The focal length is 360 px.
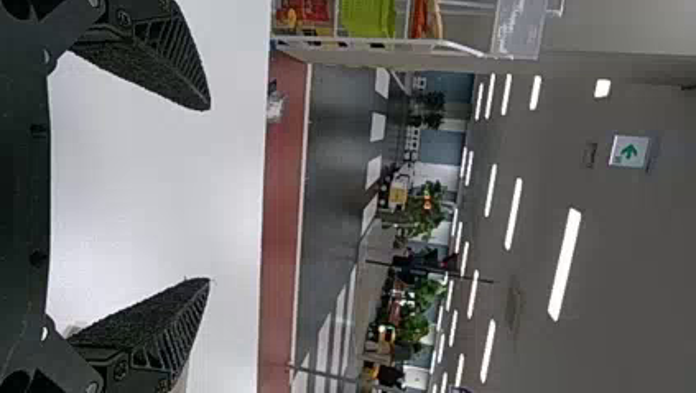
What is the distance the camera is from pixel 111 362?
139 millimetres

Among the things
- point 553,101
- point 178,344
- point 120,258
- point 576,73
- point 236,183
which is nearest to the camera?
point 178,344

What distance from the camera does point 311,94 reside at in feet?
10.779

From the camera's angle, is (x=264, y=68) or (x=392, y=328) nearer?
(x=264, y=68)

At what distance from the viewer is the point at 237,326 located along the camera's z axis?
1.777 ft

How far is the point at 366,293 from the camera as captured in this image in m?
8.163

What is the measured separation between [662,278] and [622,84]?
1794mm

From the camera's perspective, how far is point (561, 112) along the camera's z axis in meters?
4.623

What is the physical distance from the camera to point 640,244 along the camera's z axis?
2656mm

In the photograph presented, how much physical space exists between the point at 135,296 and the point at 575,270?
4.291 meters

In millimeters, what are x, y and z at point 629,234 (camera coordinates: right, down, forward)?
(2256, 303, 2824)

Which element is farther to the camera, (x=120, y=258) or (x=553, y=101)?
(x=553, y=101)

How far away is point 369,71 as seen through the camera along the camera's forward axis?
232.16 inches

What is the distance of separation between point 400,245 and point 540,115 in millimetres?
5912

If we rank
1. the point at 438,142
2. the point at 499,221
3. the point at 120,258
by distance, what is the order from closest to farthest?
the point at 120,258
the point at 499,221
the point at 438,142

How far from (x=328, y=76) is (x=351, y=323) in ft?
15.810

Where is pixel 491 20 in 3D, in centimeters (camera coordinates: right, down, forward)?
(75.6, -93.2, 186.0)

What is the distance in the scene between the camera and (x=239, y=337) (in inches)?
21.75

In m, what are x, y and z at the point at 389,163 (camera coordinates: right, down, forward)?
(1.182, -0.952, 10.275)

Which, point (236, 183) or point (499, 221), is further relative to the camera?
point (499, 221)

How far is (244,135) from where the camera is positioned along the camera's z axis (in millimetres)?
491

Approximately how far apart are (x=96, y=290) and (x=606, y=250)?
379.4cm

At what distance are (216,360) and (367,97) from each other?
5.795 meters
